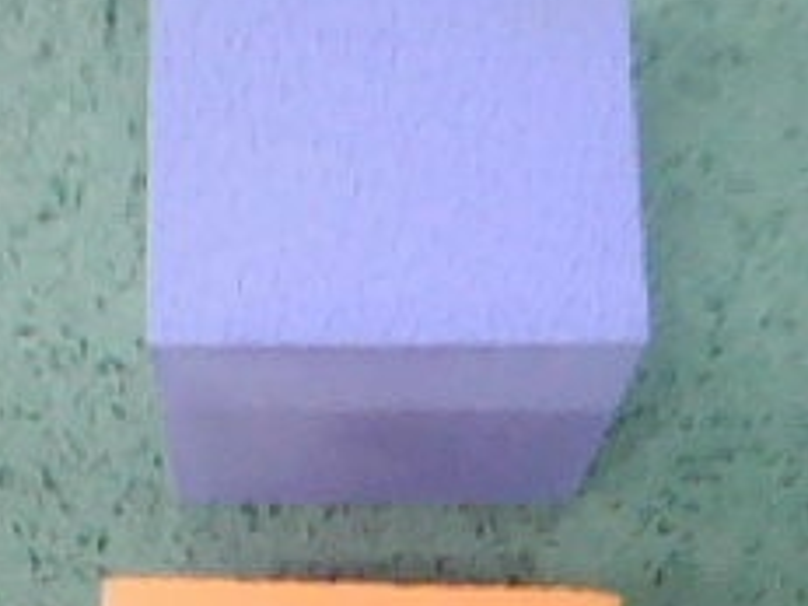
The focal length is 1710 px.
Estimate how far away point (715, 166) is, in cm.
28.0
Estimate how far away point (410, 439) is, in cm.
23.4
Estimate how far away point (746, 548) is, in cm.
26.0
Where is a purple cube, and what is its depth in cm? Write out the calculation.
Position in the image: (397, 169)
Edges: (152, 201), (638, 201)
Span in pixels = 638 - 152 = 486 px
Actual span: about 6.0 cm
Depth = focal length * actual span / span in pixels = 1710 * 6.0 / 486 = 21.1 cm
